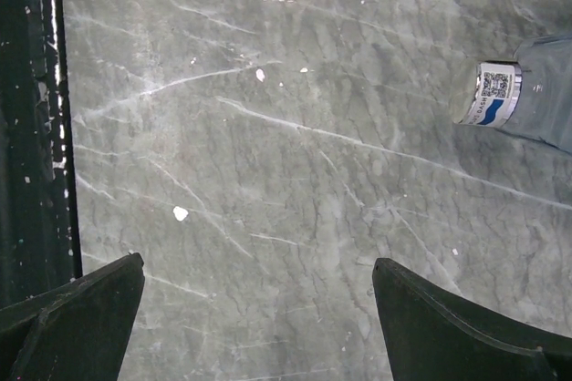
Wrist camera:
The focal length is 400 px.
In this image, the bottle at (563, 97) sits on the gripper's right.
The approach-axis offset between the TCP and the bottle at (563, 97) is 7.3 cm.
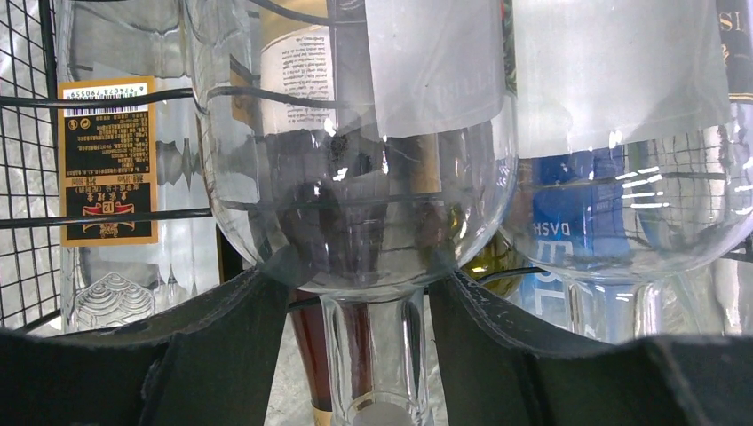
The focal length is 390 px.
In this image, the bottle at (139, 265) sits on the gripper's left.
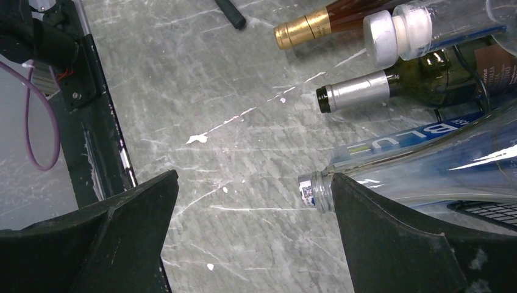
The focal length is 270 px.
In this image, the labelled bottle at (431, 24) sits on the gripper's right.
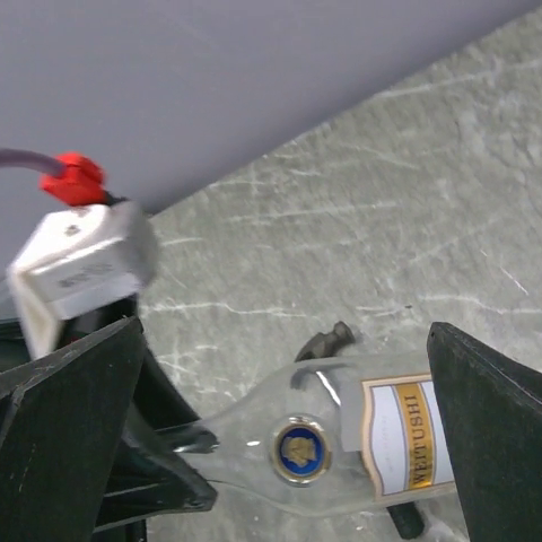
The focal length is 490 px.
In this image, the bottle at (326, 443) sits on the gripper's right.
